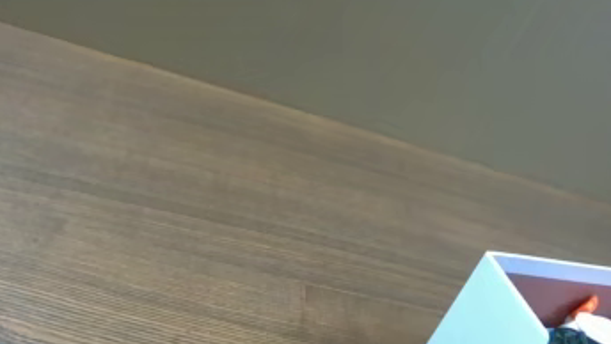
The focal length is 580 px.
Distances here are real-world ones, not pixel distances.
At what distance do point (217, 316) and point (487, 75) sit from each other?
1.356 ft

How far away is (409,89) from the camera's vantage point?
2.048 ft

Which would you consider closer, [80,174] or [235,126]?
[80,174]

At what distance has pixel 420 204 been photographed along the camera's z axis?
544mm

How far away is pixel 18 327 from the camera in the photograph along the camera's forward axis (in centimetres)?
28.6

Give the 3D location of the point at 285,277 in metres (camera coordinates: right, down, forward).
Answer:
(-0.015, 0.071, 0.392)

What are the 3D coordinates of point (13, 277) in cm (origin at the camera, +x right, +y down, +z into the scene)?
(-16.2, 5.9, 31.0)

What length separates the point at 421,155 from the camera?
64.2 centimetres

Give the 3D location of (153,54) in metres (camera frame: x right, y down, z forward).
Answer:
(-0.161, -0.125, 0.596)

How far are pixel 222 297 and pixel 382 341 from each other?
105 millimetres

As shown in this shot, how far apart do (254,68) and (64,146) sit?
0.239 meters

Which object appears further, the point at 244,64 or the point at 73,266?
the point at 244,64

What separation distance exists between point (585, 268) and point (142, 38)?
452 millimetres

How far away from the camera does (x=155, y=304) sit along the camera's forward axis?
0.332 metres

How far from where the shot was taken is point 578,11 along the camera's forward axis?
584 mm

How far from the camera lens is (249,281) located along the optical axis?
37.6 cm

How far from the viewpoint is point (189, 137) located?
1.657ft

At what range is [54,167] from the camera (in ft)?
1.323

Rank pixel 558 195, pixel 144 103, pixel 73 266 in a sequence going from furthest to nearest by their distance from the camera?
pixel 558 195
pixel 144 103
pixel 73 266

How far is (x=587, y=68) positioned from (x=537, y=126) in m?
0.078

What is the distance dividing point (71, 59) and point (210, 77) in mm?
142

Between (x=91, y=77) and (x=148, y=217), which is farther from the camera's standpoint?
(x=91, y=77)

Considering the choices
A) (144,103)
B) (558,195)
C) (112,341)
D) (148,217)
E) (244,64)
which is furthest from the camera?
(558,195)
